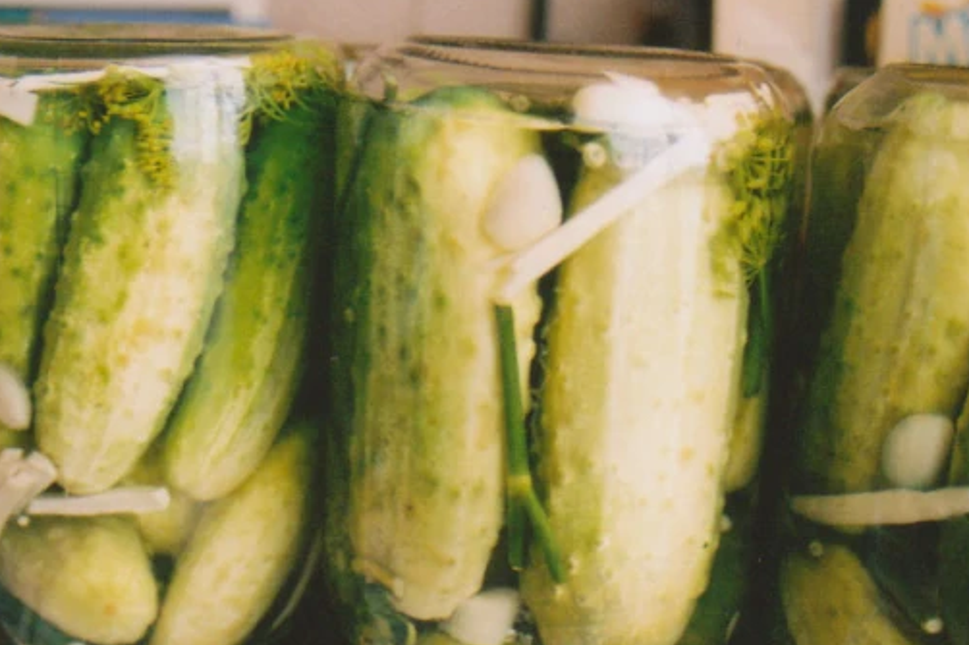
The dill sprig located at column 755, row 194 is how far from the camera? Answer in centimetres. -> ~42.0 cm.
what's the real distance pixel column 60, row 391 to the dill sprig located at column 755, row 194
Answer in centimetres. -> ~18.1 cm.
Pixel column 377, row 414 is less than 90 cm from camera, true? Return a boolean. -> True
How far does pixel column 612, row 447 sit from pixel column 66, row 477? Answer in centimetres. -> ~14.4 cm.
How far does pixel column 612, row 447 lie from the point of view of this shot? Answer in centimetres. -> ~40.8 cm.
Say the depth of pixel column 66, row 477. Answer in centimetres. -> ~44.9 cm.
